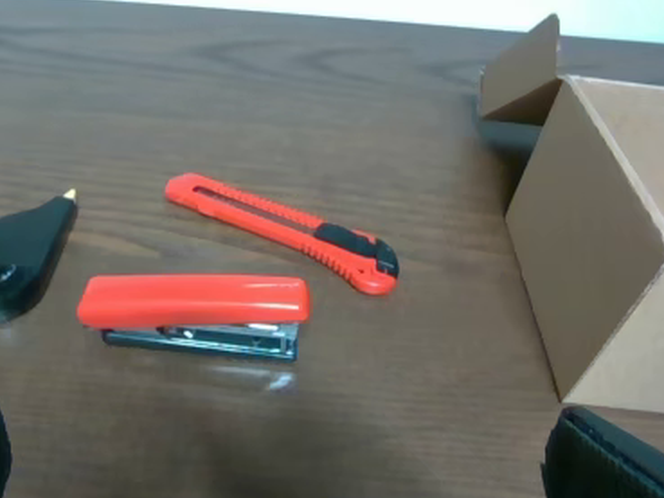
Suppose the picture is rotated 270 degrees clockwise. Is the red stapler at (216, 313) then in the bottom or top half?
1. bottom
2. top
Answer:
1
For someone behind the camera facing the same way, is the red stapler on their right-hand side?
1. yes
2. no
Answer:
2
